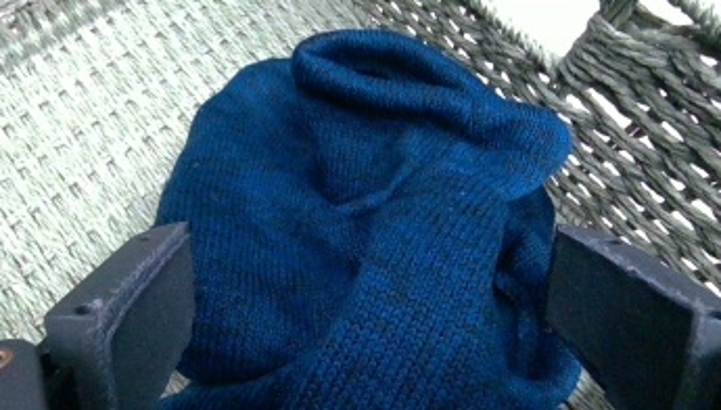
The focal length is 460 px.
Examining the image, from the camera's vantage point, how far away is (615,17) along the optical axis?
13.5cm

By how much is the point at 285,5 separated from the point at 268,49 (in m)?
0.03

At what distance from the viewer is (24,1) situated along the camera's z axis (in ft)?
0.80

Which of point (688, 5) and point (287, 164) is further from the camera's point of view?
point (287, 164)

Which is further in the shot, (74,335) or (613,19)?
(613,19)

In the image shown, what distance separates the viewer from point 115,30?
24.5 cm

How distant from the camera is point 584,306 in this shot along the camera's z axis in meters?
0.09

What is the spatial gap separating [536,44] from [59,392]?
174mm

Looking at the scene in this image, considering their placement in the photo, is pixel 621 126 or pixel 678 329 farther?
pixel 621 126

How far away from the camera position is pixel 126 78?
0.773 feet

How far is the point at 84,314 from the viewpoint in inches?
2.45

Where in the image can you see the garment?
(379, 178)

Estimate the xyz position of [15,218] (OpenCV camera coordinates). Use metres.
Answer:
(-0.167, 0.006, 0.207)

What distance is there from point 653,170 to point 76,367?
17.6cm

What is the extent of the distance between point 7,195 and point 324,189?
173 millimetres

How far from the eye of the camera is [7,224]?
20.6 centimetres

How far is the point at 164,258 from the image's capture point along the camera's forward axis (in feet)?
0.26

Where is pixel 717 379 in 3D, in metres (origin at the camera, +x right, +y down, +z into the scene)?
(0.051, 0.025, 0.067)
